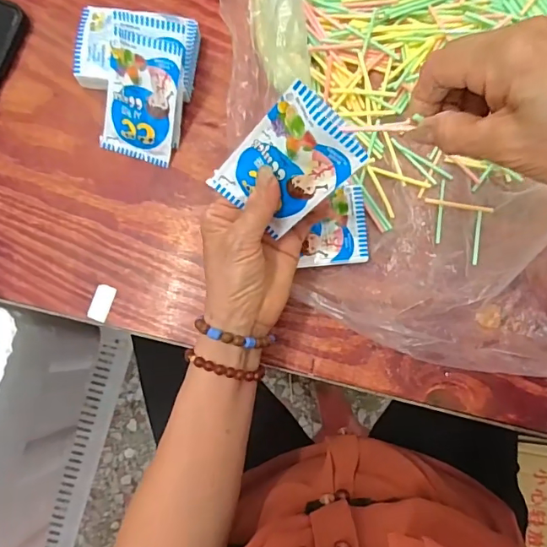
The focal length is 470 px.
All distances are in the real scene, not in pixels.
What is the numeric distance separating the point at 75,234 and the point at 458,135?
35.3 centimetres

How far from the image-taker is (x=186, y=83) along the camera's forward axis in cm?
45.1

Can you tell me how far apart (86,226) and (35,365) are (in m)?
0.154

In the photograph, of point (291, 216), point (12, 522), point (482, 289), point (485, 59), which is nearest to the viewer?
point (485, 59)

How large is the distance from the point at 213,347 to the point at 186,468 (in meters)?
0.086

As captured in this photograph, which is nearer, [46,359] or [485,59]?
[485,59]

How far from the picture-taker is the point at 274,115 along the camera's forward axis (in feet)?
0.988

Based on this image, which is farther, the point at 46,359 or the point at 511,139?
the point at 46,359

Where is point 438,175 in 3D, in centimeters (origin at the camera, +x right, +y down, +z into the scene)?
(15.8, -9.4, 44.0)

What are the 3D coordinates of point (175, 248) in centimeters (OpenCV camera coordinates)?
(-9.0, -2.3, 44.7)

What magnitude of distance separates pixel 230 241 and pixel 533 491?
0.711 metres

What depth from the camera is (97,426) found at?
1.032 m

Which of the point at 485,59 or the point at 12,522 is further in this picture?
the point at 12,522

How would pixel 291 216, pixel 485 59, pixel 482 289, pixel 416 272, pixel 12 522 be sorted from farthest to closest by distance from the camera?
pixel 12 522 > pixel 416 272 > pixel 482 289 > pixel 291 216 > pixel 485 59

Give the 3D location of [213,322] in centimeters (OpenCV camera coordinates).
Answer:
(-4.2, 3.6, 34.4)

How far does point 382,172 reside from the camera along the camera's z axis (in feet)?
1.451

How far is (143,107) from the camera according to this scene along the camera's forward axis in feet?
1.443

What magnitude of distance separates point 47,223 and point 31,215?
0.056 ft

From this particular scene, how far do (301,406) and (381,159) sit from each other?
0.694 meters

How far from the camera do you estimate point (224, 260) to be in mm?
338

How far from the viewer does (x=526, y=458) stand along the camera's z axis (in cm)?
73.1

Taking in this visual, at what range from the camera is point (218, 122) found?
465mm

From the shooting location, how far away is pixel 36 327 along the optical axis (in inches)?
18.87
